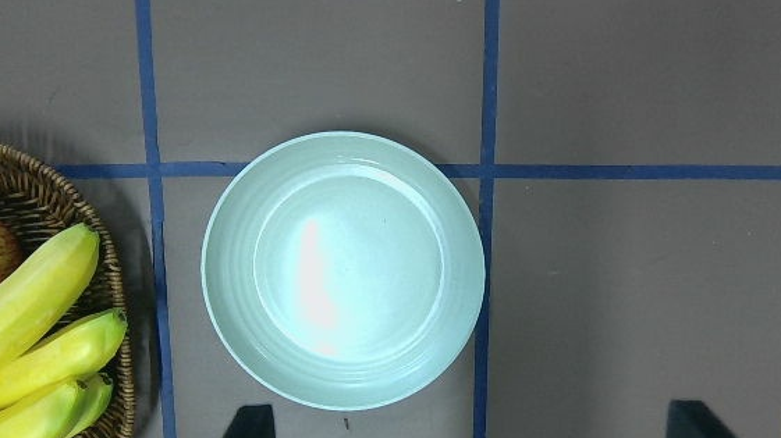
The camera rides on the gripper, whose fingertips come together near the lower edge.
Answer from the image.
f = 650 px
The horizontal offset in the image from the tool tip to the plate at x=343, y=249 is 76 millimetres to the left.
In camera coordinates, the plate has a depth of 467 millimetres.
